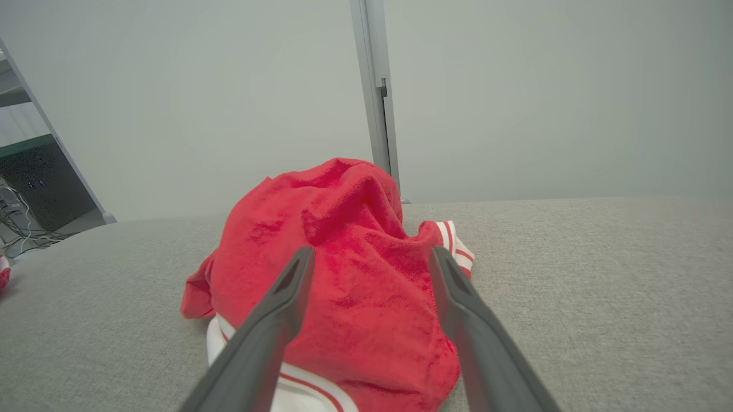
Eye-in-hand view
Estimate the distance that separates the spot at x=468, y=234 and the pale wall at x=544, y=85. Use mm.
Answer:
406
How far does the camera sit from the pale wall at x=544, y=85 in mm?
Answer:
501
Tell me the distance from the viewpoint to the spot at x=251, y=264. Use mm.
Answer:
153
